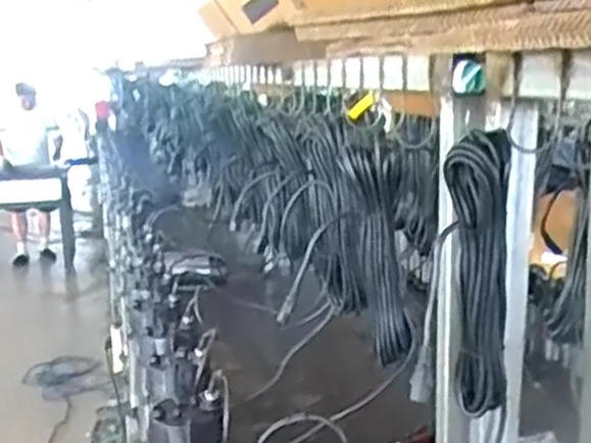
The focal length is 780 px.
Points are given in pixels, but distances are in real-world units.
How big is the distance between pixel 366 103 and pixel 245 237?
1.14m

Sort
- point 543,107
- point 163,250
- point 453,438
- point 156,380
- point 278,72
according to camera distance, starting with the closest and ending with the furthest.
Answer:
point 543,107 → point 453,438 → point 156,380 → point 278,72 → point 163,250

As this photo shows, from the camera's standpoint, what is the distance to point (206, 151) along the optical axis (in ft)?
8.41

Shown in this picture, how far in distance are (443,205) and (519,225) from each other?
14.4 cm

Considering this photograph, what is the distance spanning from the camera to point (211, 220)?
226.9 centimetres

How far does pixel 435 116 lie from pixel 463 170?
0.20 metres

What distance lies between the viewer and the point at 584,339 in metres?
1.19

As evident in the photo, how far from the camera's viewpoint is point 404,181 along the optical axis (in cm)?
117.2

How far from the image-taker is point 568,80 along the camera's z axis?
80.9 cm

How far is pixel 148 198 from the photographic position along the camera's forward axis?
8.669ft

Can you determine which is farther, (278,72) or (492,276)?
(278,72)

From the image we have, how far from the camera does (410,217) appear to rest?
1213 mm

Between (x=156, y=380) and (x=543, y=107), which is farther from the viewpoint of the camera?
(x=156, y=380)

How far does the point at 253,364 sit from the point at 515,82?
1280 millimetres

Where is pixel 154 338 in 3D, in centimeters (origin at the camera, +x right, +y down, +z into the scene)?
(-27.8, 23.0, 154.2)

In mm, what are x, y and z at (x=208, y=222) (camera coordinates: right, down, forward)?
(-254, 1, 2296)

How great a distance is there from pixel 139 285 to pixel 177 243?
0.22 meters

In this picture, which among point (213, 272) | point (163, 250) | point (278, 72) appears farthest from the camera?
point (213, 272)

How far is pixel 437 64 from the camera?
106.5 cm

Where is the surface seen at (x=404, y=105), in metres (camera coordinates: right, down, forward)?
(0.160, -0.169, 1.148)

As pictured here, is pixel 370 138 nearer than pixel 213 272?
Yes

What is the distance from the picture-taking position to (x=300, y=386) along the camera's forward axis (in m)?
1.94

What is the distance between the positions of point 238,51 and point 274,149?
23.5 centimetres
